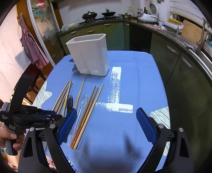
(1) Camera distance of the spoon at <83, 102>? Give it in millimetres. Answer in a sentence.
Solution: The camera is separated from the spoon at <83, 102> by 272 mm.
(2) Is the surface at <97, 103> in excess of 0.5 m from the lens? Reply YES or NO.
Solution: NO
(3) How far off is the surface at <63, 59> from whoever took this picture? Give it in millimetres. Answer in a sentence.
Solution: The surface at <63, 59> sits 511 mm from the camera.
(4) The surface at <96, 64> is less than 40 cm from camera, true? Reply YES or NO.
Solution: YES
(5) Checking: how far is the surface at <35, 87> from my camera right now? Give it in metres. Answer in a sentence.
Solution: The surface at <35, 87> sits 1.398 m from the camera.
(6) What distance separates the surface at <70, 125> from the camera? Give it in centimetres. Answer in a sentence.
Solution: In this image, the depth of the surface at <70, 125> is roughly 9.0 cm.
